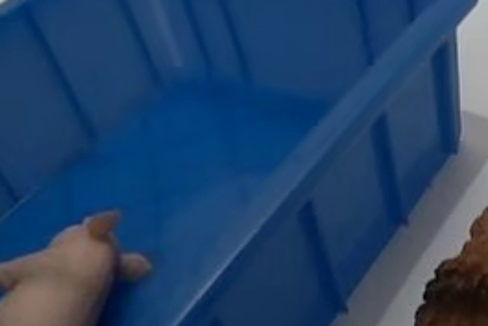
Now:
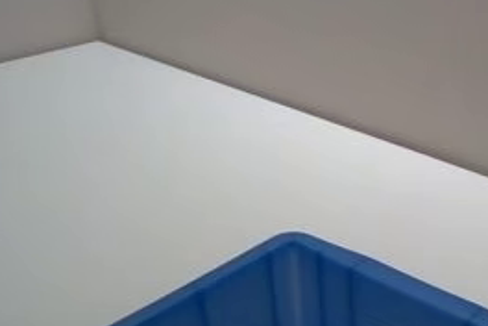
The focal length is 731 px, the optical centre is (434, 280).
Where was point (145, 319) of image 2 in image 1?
out of view
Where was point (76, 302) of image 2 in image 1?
out of view
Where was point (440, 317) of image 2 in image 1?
out of view
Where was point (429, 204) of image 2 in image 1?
out of view
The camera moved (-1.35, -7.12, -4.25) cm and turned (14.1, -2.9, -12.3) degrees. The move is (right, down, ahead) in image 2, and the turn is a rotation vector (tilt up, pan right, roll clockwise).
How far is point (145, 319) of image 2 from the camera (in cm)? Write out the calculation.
In image 1: out of view, so can't triangulate
Depth ≈ 33.9 cm
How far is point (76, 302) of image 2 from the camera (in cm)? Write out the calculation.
In image 1: out of view, so can't triangulate
Depth ≈ 47.0 cm
